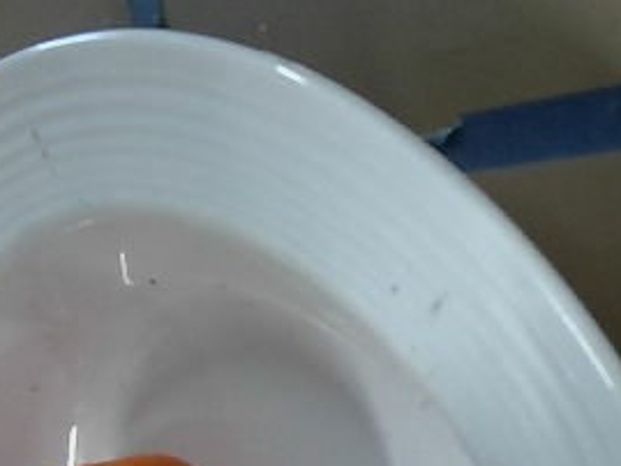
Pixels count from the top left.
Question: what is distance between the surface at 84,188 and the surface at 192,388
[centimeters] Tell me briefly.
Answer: Straight-line distance, the surface at 84,188 to the surface at 192,388: 4.6cm.

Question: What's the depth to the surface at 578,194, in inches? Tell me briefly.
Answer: Seen from the camera, the surface at 578,194 lies at a depth of 6.7in.

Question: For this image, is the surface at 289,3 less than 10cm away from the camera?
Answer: no

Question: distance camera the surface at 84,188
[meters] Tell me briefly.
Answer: Along the camera's viewing axis, the surface at 84,188 is 0.201m out.

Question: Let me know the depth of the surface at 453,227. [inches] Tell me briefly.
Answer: The camera is separated from the surface at 453,227 by 5.9in.

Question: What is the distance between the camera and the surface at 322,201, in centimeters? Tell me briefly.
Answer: From where the picture was taken, the surface at 322,201 is about 16.6cm away.

